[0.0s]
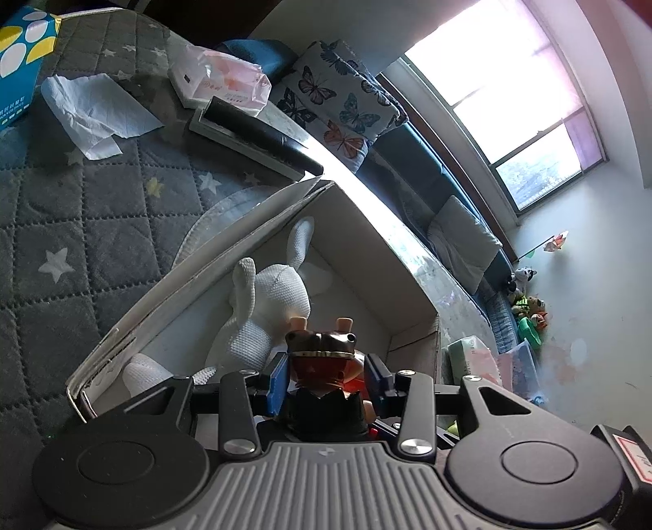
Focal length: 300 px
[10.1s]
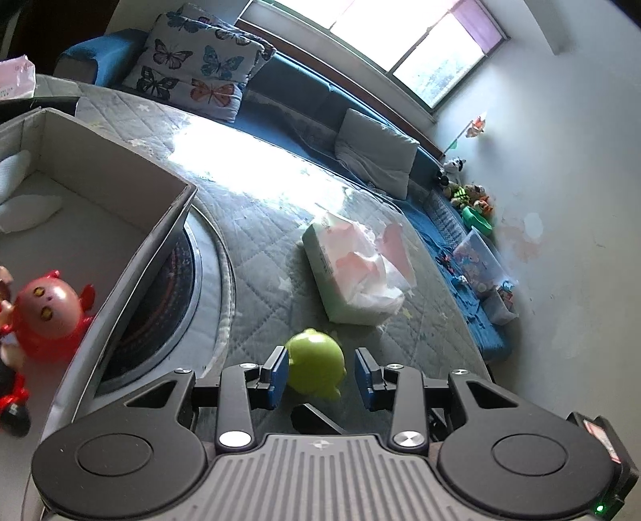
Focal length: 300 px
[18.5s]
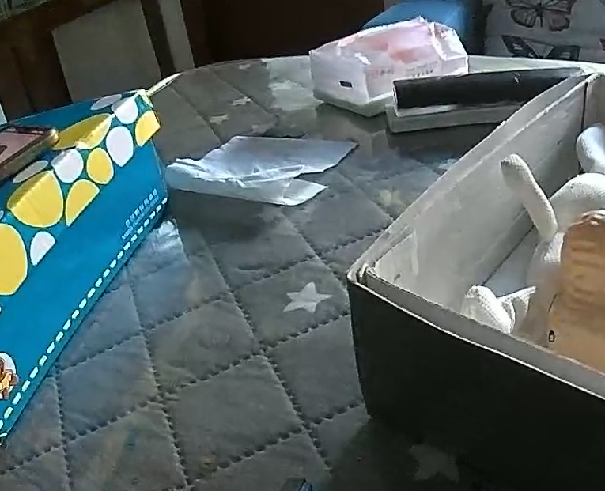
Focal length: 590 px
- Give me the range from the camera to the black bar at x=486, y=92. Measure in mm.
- 440 millimeters
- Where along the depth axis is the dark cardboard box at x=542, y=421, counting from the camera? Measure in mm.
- 157 millimeters
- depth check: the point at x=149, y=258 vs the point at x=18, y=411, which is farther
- the point at x=149, y=258
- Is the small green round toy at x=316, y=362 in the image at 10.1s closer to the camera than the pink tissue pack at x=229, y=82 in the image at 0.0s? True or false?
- true
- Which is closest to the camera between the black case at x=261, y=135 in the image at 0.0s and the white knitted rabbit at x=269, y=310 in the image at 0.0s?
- the white knitted rabbit
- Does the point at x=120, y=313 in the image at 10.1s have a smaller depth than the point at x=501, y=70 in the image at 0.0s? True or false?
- true
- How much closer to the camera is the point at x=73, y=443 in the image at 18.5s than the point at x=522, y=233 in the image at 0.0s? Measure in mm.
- 2281 millimeters
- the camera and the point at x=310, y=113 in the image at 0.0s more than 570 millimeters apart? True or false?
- true
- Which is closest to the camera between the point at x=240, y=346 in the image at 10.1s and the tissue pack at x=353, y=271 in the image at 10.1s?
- the point at x=240, y=346 in the image at 10.1s
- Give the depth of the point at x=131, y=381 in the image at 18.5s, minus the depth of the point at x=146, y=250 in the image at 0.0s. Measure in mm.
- 97 millimeters
